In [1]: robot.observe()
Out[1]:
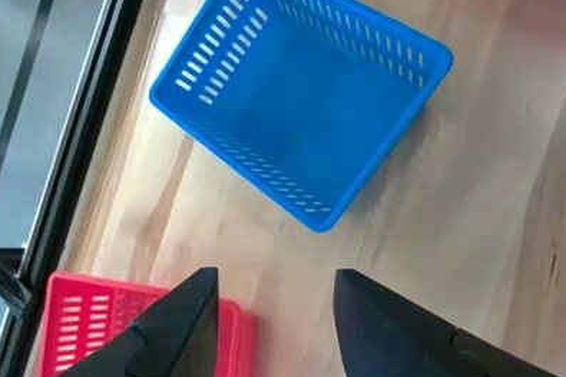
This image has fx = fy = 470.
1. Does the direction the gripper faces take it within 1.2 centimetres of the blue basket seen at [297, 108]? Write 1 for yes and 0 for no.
0
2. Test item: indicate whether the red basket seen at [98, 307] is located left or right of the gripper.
Left
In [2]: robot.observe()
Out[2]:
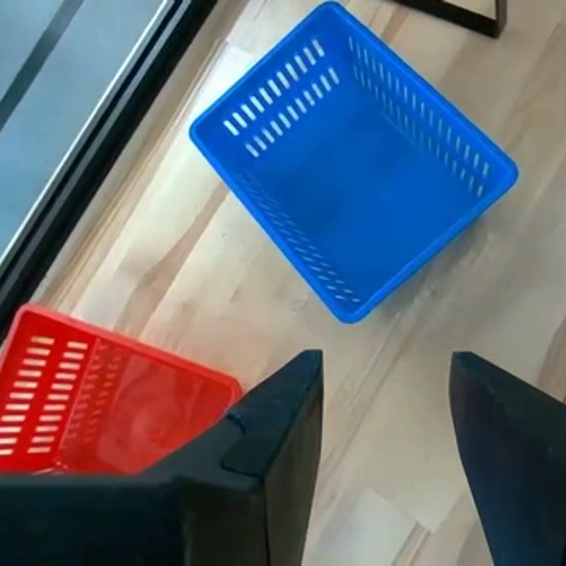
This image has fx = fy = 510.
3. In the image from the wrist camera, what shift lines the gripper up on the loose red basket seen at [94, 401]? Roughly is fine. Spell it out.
Eighteen centimetres to the left and thirteen centimetres down
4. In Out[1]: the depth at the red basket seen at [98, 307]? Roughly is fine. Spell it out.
Thirty-five centimetres
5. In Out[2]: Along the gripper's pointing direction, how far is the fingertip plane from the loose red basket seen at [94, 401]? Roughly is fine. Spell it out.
Twenty centimetres
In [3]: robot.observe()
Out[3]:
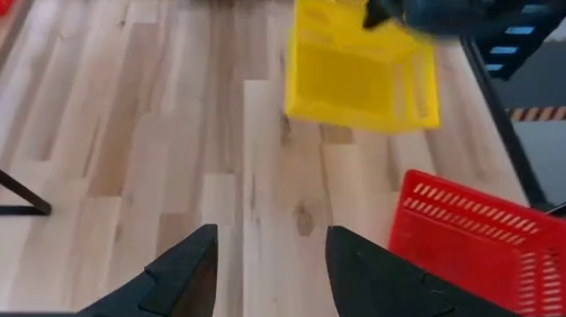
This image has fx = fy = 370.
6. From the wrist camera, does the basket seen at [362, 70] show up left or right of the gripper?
Right
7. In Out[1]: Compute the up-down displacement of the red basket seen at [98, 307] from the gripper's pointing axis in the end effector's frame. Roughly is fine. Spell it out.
Thirteen centimetres down
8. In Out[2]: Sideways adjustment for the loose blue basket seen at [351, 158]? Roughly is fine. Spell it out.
One centimetre to the left
